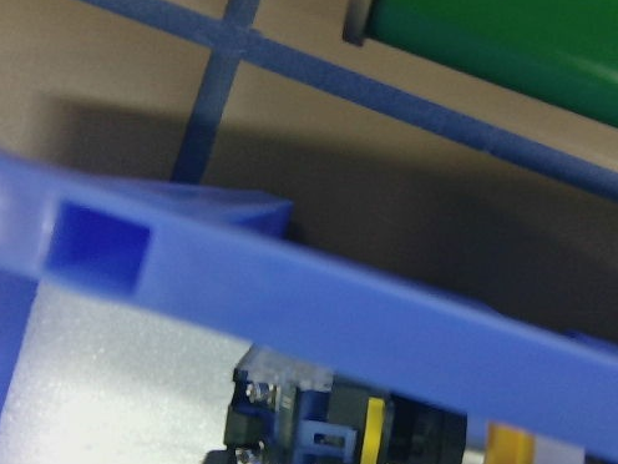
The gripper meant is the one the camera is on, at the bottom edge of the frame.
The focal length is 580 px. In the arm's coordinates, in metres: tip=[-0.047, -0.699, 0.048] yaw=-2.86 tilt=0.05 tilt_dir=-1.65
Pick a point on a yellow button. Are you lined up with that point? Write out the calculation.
Yellow button: at (359, 434)
Going straight down, the gripper lands at: (407, 462)
Offset right in the image ≈ -0.014 m
Offset up in the image ≈ 0.014 m
Image right, in the arm's axes = (cos(yaw), sin(yaw)) = (cos(-2.86), sin(-2.86)) = (-0.961, -0.278)
Image up, in the arm's axes = (-sin(yaw), cos(yaw)) = (0.278, -0.961)
Move = offset right × image right + offset up × image up = -0.014 × (-0.961, -0.278) + 0.014 × (0.278, -0.961) = (0.017, -0.010) m
New position = tip + move = (-0.047, -0.699) + (0.017, -0.010) = (-0.030, -0.709) m
Distance to move = √(0.017² + (-0.010)²) = 0.01972 m
Lined up (within 0.02 m)? 0.01972 < 0.02, so yes
